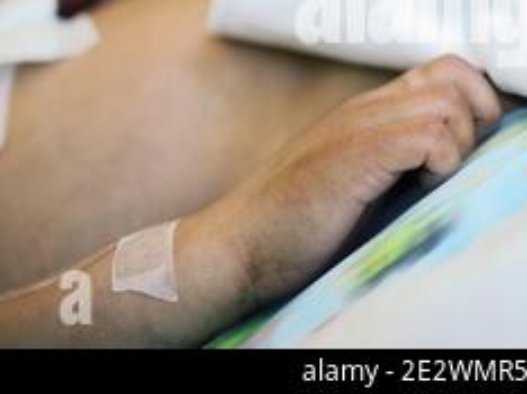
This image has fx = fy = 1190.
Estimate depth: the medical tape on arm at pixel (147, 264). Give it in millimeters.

480mm

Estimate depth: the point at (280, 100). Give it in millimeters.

592mm

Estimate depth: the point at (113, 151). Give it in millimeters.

560mm

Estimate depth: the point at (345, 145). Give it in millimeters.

471mm

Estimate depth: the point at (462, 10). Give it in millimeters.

530mm

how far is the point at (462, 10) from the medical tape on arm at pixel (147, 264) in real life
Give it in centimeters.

17.3cm

